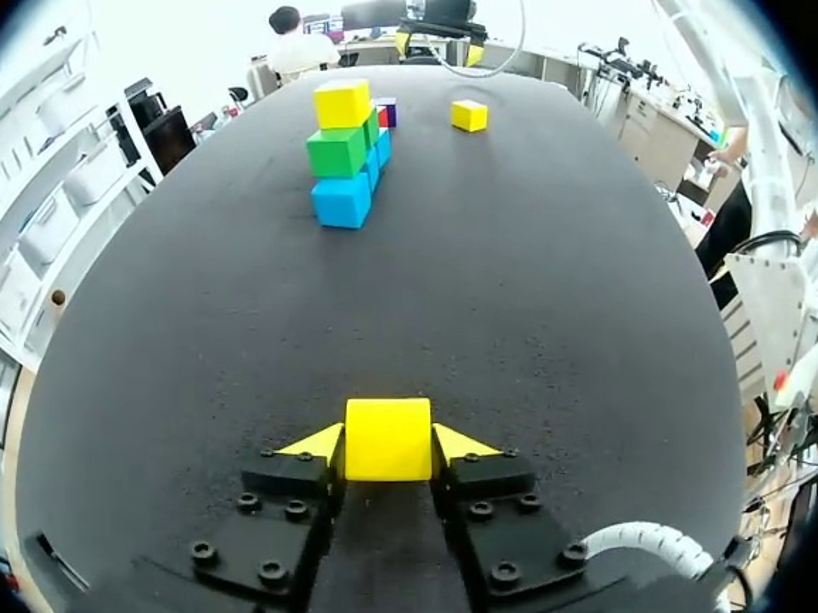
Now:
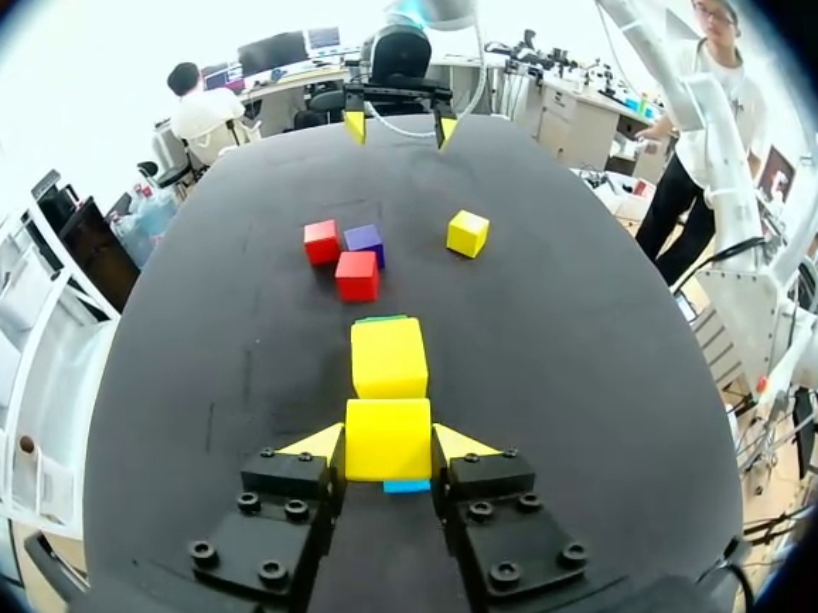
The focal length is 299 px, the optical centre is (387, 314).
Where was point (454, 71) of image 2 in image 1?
[548, 63]
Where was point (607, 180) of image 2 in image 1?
[677, 201]
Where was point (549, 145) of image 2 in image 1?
[626, 150]
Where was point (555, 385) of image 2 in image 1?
[504, 204]
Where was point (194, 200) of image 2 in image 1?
[273, 97]
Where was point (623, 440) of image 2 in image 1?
[574, 272]
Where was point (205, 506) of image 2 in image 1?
[186, 237]
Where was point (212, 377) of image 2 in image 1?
[240, 171]
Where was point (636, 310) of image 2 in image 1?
[623, 204]
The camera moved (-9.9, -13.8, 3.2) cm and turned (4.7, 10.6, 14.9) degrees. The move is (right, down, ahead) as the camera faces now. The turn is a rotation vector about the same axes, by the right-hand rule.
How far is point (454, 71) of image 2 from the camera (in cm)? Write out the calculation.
Same point in image 1: (548, 63)
Lens distortion: too large to triangulate
Depth ≈ 187.7 cm
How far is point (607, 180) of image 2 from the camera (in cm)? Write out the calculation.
Same point in image 1: (677, 201)
Lens distortion: too large to triangulate
Depth ≈ 142.7 cm
